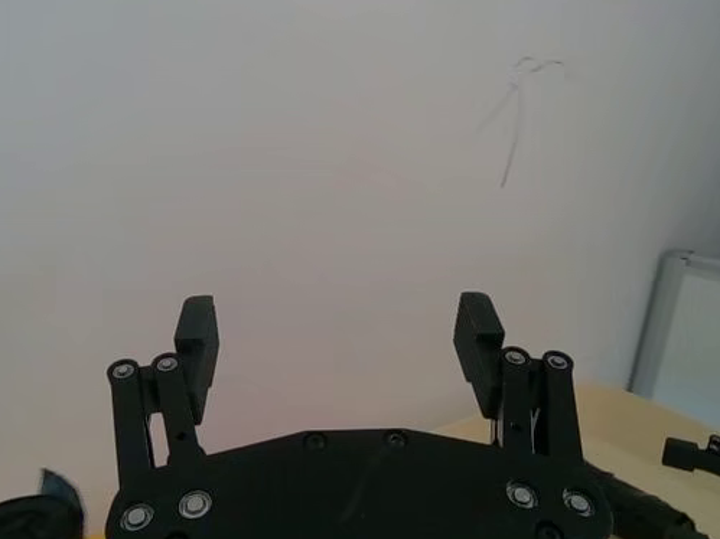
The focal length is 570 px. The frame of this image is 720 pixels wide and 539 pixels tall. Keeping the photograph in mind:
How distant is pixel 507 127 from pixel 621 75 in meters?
0.194

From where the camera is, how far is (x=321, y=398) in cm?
50.8

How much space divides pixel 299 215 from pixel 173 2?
0.175 meters

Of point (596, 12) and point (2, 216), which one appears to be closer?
point (2, 216)

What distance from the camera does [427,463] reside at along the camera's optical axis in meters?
0.116

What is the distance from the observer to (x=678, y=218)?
83.5cm

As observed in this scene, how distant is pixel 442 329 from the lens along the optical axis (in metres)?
0.596

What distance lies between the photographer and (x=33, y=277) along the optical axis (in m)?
0.335

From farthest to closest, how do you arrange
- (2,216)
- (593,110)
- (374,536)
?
1. (593,110)
2. (2,216)
3. (374,536)

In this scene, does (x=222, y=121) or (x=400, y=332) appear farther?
(x=400, y=332)

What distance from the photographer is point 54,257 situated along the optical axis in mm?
340

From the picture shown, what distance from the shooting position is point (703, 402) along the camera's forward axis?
798 millimetres

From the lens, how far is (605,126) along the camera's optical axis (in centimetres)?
66.4

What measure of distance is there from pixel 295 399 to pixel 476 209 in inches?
10.19

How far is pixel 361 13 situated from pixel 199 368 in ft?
1.170

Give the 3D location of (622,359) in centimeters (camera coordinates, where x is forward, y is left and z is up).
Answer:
(84.9, -38.4, -13.2)

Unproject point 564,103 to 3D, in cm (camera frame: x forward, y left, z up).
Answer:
(60.9, -21.7, 17.7)

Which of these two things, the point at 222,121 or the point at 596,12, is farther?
the point at 596,12

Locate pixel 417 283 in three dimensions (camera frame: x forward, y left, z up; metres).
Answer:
(0.555, -0.055, -0.013)

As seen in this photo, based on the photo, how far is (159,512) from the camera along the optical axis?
0.105 metres

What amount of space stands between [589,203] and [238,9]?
0.485m

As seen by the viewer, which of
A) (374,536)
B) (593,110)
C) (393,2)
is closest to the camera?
(374,536)

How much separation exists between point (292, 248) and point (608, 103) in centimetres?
43.0
